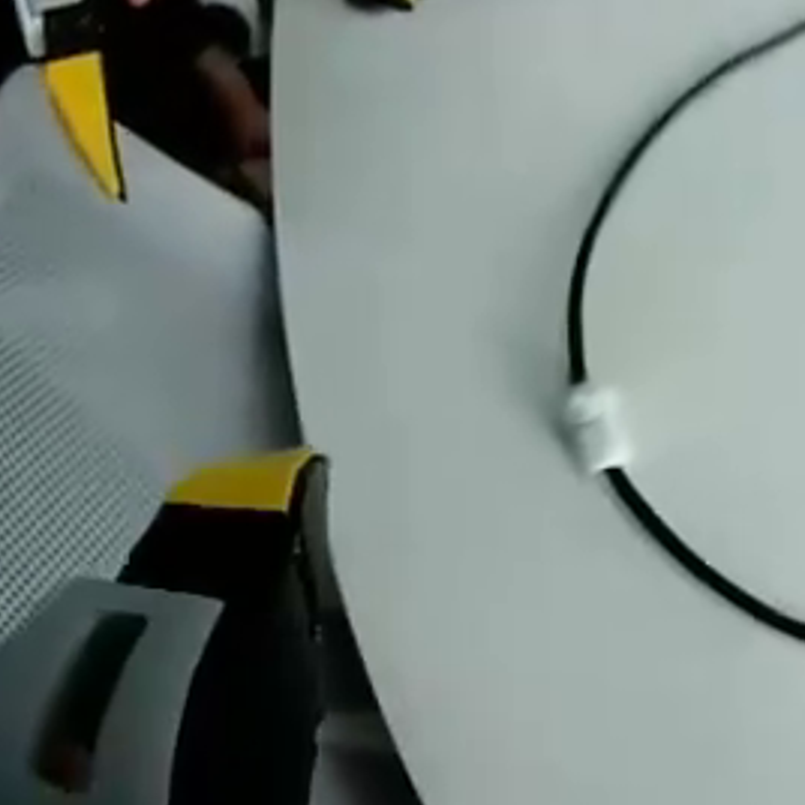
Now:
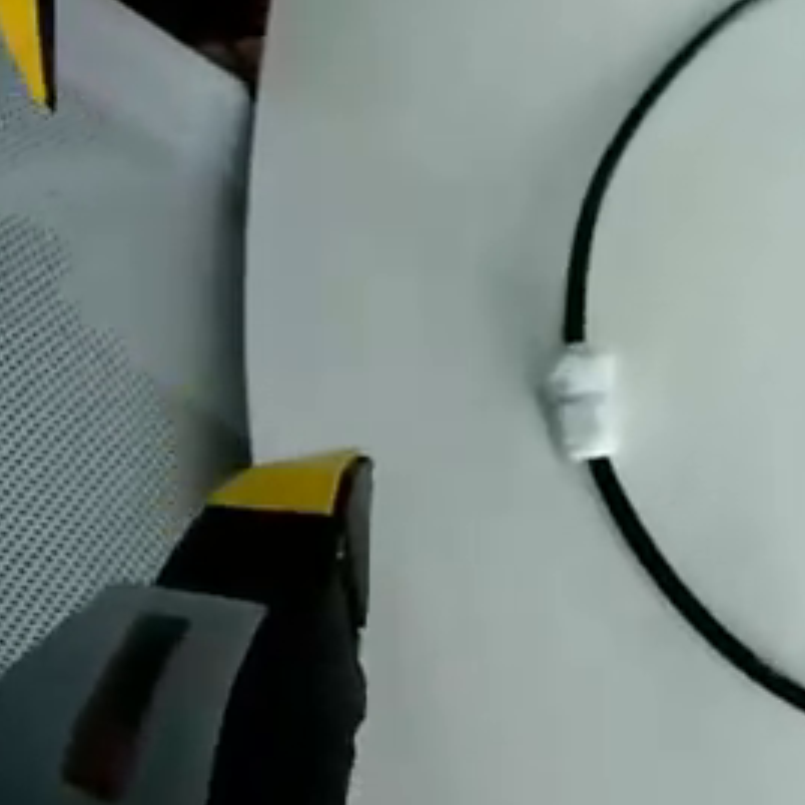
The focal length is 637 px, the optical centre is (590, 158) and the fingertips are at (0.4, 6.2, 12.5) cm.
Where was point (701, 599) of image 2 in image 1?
[720, 570]
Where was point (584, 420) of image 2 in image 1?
[597, 440]
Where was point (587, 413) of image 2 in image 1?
[598, 433]
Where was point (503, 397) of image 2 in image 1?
[521, 431]
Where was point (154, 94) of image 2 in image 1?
[174, 219]
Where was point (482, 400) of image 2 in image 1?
[502, 436]
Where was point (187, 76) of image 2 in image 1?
[201, 200]
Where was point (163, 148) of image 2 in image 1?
[192, 271]
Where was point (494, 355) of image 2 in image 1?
[509, 400]
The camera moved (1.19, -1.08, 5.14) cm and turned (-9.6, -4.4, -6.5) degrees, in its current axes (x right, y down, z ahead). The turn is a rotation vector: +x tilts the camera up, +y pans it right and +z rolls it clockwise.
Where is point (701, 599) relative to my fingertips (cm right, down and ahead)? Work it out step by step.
Same point in image 1: (720, 570)
Lens distortion: large, but it has little effect on this depth
Without the rotation = (720, 570) rotated by (9.6, 4.4, 6.5) degrees = (719, 451)
Shift in y = 451 − 599 = -148 px
Pixels from centre = 451 − 158 = 293 px
Depth = (focal length × move down − pixels from centre × move ahead) / shift = (637 × (-1.08) − 293 × 5.14) / (-148) = (-687.96 − 1506.02) / (-148) = -2193.98 / (-148) = 14.8 cm
Right of the camera ≈ 3.2 cm
Down from the camera ≈ 12.6 cm
Offset = (right, down, depth) − fingertips = (3.2, 12.6, 14.8) − (0.4, 6.2, 12.5) = (2.8, 6.4, 2.3) cm
Between the fingers? no
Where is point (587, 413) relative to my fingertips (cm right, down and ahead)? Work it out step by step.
Same point in image 1: (598, 433)
Lens distortion: too large to triangulate
Depth ≈ 17.0 cm
Right of the camera ≈ -0.1 cm
Down from the camera ≈ 7.2 cm
Offset = (right, down, depth) − fingertips = (-0.1, 7.2, 17.0) − (0.4, 6.2, 12.5) = (-0.5, 1.0, 4.5) cm
Between the fingers? no
